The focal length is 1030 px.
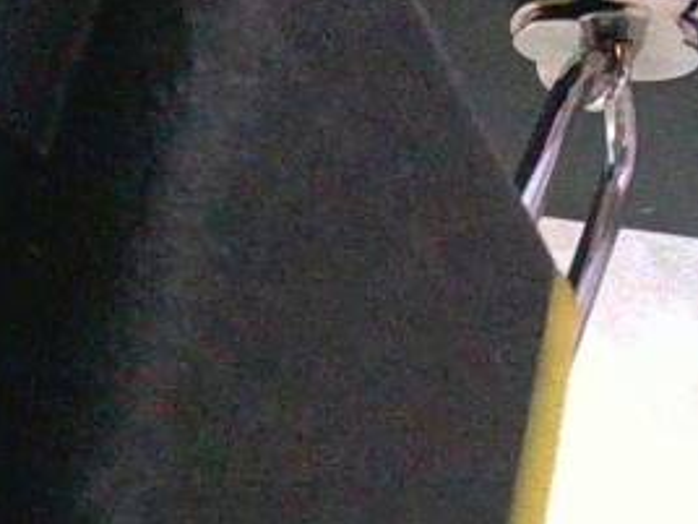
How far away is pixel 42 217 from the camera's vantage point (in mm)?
43

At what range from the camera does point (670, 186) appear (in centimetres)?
16.5

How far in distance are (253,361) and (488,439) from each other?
0.068 ft

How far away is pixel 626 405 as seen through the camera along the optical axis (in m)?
0.172

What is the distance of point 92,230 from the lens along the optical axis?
4.3 cm

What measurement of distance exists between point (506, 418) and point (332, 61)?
25mm

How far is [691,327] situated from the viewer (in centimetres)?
17.9

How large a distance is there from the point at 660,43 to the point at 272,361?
0.092 metres

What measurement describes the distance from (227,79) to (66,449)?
0.055 feet

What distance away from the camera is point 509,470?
6.2 centimetres

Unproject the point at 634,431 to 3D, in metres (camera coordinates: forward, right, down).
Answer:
(0.170, 0.048, 0.029)

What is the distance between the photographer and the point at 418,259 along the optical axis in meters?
0.054

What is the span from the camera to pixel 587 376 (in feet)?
0.564

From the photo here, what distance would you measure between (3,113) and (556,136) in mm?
83

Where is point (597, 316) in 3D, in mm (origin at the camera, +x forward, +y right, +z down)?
(176, 43, 10)

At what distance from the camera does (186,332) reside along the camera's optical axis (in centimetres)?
4.2

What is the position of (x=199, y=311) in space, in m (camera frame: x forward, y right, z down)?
(0.042, -0.006, 0.002)
